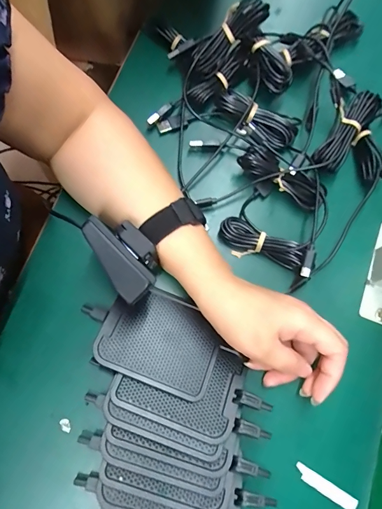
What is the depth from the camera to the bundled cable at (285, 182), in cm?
35.3
